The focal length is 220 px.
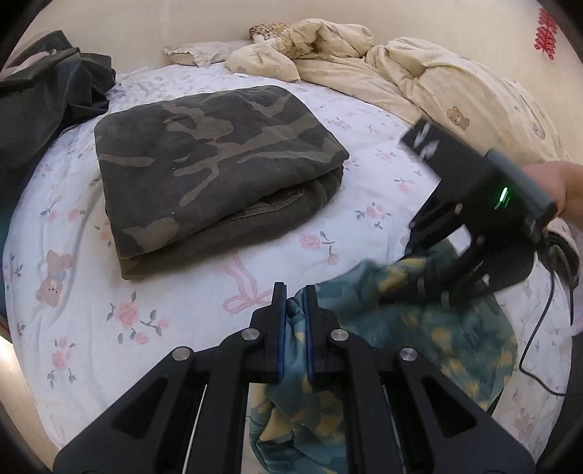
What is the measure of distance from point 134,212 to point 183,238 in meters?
0.049

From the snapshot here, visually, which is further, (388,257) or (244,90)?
(244,90)

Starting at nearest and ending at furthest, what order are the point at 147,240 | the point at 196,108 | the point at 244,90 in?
the point at 147,240 → the point at 196,108 → the point at 244,90

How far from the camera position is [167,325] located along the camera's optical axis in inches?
5.76

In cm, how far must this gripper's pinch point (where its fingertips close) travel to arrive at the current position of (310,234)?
11.1

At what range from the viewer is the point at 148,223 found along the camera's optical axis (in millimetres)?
150

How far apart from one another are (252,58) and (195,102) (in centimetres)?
58.5

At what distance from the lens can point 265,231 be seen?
0.213m

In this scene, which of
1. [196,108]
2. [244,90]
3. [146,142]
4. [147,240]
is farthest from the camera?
[244,90]

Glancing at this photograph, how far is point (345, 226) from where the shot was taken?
0.824 ft

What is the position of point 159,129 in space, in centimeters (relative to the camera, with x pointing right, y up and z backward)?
(-13.8, 10.9, -18.5)

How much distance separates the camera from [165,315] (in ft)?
0.496

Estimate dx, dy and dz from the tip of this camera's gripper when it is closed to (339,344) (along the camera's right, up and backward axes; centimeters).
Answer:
(1.7, -0.4, 5.9)

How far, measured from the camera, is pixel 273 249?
8.41 inches

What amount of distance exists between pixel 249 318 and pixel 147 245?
99mm

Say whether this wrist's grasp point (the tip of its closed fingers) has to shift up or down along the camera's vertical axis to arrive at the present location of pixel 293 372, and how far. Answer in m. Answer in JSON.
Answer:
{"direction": "down", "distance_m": 0.022}

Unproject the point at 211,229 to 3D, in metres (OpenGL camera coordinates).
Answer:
(-0.070, 0.004, -0.185)

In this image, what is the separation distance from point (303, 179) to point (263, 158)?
0.047 metres

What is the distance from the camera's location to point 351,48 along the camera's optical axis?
2.059ft

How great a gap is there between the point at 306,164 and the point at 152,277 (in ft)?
0.623

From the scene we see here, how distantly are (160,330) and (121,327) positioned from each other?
37 millimetres

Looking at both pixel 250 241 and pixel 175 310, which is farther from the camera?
pixel 250 241

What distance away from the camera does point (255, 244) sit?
0.698 ft

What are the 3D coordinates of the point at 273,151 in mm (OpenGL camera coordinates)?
(-21, 90, -232)

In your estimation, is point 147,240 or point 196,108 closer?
point 147,240

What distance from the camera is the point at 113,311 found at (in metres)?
0.136

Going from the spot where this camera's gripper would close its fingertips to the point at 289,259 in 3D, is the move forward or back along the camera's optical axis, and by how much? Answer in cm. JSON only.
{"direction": "forward", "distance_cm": 7.9}
